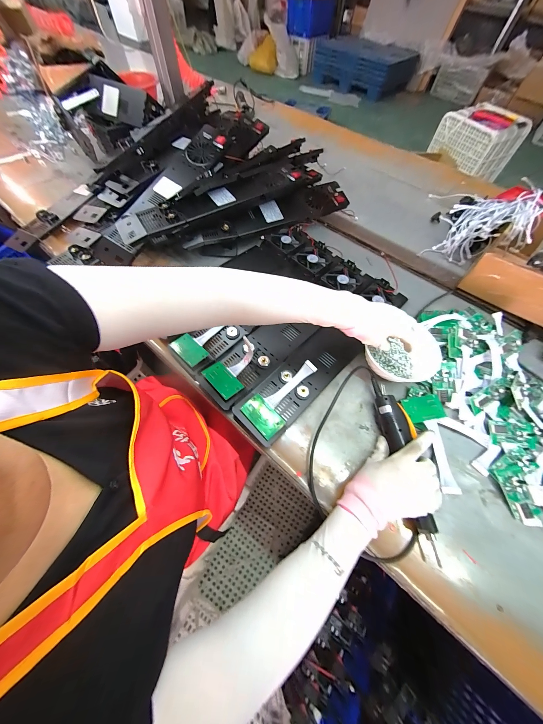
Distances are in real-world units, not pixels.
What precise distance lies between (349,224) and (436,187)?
482 millimetres

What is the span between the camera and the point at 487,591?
0.339m

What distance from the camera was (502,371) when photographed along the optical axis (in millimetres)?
461

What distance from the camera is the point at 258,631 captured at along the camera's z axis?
24.6cm

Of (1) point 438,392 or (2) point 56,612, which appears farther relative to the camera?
(1) point 438,392

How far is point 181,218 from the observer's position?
551 mm

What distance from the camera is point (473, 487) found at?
0.399 metres

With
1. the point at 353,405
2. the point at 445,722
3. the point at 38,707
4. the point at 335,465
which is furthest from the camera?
the point at 445,722

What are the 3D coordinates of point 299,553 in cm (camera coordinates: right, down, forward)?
(3.9, 26.2, 31.7)

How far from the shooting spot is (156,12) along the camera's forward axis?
2.229ft

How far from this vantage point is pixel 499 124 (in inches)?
60.71

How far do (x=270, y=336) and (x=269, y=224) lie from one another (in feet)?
1.170

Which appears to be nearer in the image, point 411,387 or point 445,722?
point 411,387

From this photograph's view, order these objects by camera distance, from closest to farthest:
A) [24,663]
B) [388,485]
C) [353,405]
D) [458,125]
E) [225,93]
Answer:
[24,663] → [388,485] → [353,405] → [225,93] → [458,125]

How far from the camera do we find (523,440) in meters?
0.421

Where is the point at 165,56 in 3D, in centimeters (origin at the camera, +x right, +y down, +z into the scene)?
(-33.5, -97.0, 73.6)

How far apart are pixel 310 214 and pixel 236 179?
8.76 inches

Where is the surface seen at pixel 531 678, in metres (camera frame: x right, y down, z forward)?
(0.322, 0.392, 0.287)

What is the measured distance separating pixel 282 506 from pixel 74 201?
39.99 inches

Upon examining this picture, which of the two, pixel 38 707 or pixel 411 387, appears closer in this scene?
pixel 38 707

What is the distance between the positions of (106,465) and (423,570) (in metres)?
0.458

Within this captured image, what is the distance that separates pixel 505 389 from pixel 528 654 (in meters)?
0.370

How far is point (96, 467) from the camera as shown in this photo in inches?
8.26
